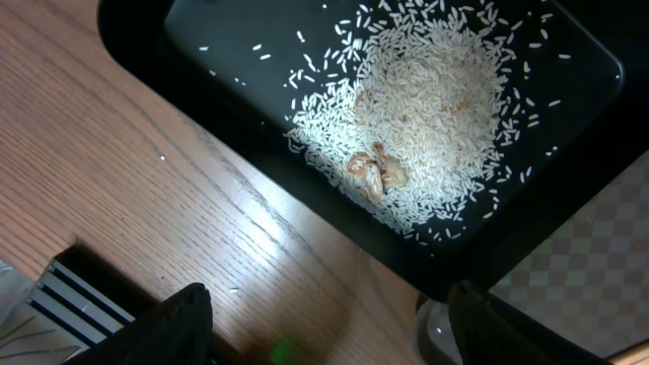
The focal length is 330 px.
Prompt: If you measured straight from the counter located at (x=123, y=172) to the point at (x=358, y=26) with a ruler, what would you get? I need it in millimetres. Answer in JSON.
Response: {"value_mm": 197}

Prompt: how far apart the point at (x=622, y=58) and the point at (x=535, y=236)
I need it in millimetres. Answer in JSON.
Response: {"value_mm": 115}

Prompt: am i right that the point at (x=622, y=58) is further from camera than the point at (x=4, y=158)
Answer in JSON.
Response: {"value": false}

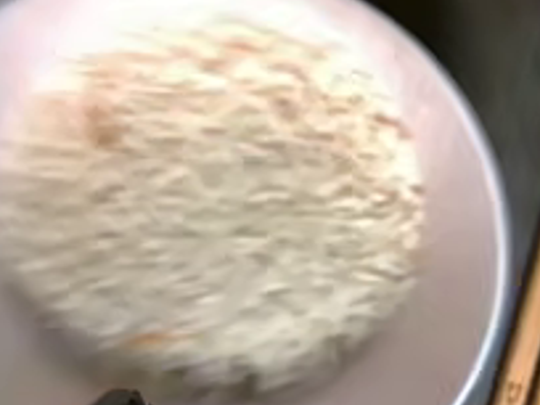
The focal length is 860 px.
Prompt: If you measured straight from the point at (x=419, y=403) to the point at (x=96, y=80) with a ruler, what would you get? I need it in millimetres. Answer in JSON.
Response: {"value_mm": 101}

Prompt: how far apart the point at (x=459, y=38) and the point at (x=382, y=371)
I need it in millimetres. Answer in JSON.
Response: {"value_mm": 81}

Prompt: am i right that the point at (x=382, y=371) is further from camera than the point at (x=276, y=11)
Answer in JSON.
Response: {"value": true}

